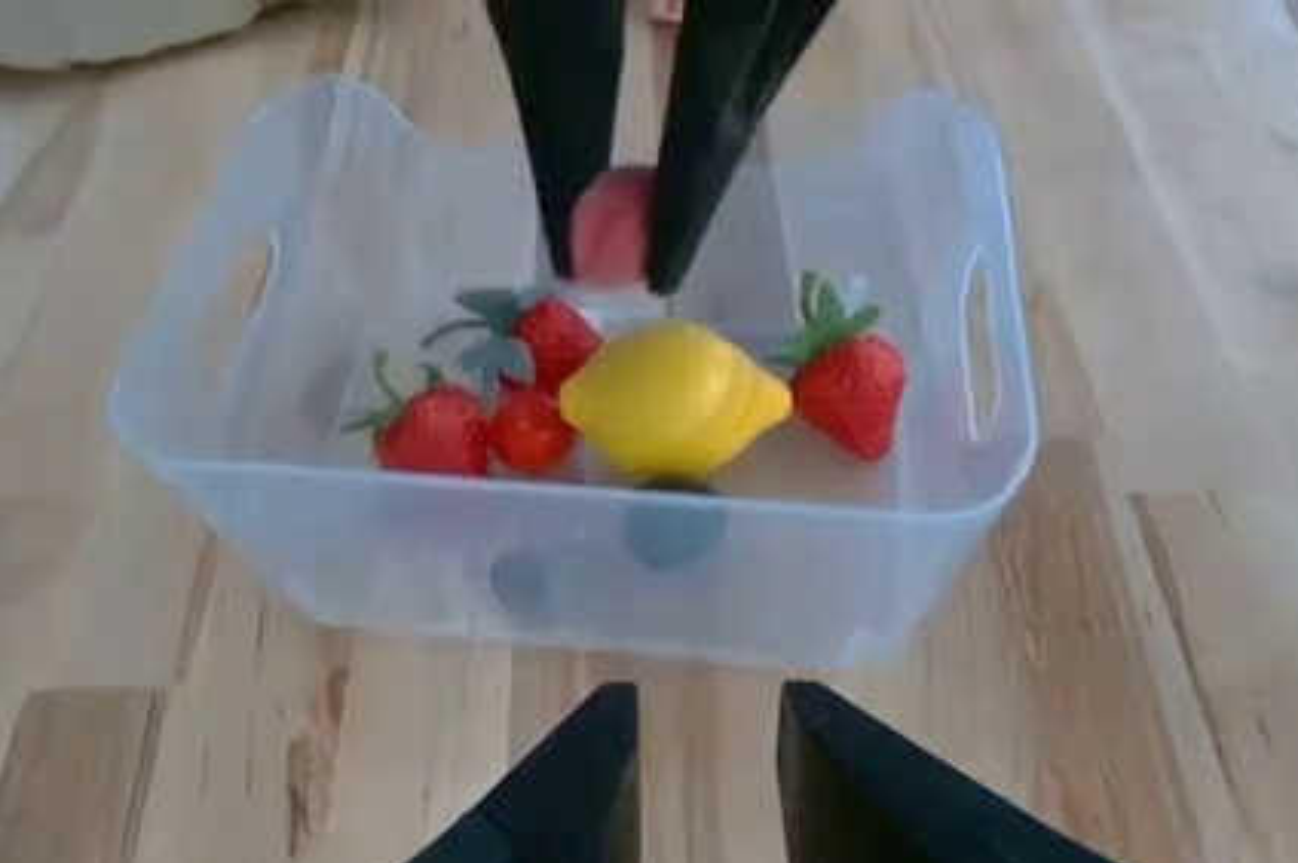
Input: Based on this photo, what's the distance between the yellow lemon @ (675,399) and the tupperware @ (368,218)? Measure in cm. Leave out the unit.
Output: 14.5
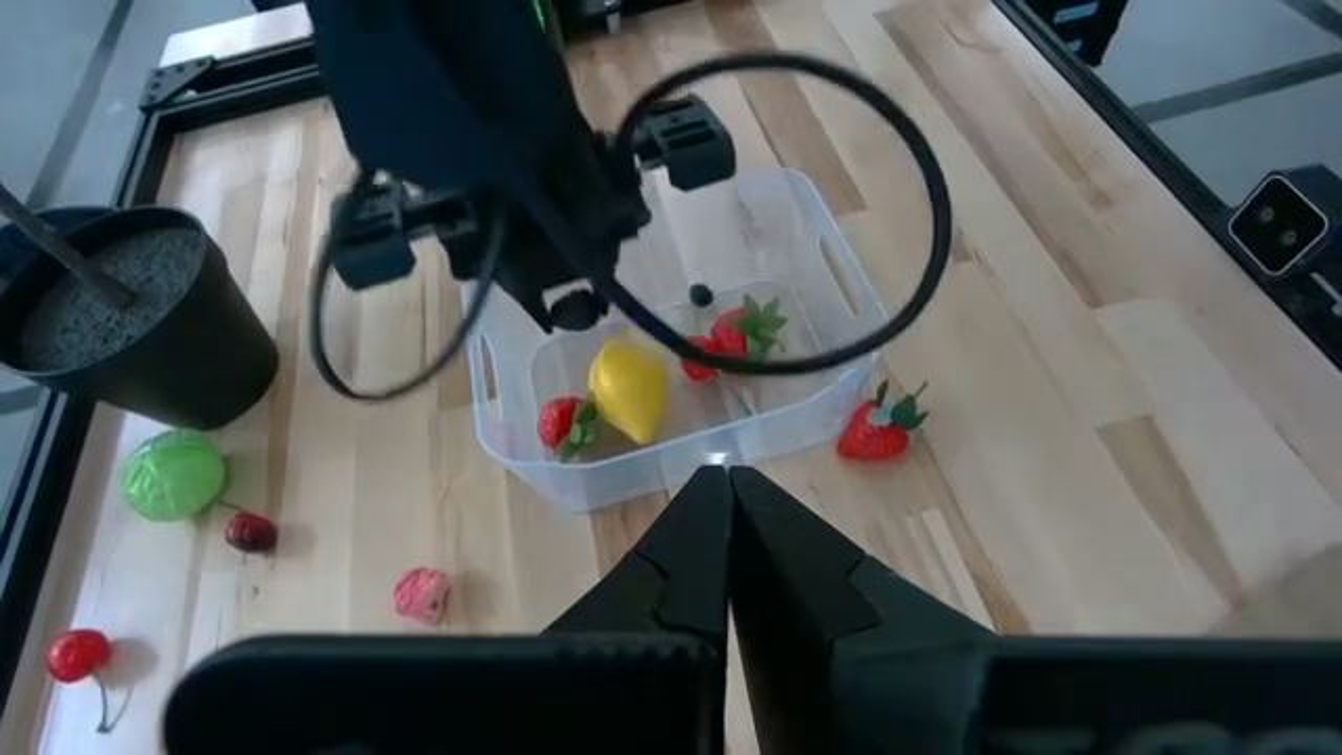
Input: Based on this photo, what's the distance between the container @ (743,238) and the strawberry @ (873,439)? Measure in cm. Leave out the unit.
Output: 16.8
